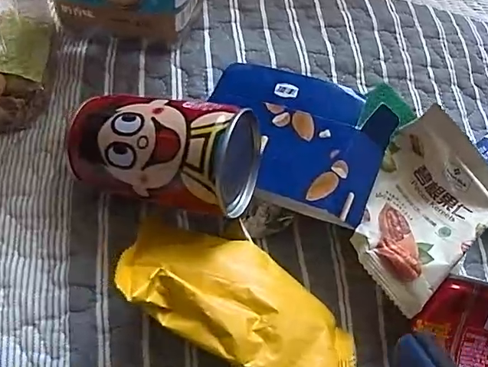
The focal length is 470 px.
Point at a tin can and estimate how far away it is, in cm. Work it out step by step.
Location: (175, 153)
Edges: (154, 202), (172, 100)
Apparent span = sqrt((172 - 154)^2 + (202 - 100)^2) = 104 px
Actual span: about 4.7 cm
Distance from the camera = focal length * actual span / apparent span = 470 * 4.7 / 104 = 21.2 cm
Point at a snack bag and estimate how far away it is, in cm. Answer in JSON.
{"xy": [434, 195], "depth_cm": 23.8}
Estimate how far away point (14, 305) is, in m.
0.224
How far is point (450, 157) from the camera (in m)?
0.227
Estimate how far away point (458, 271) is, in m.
0.255
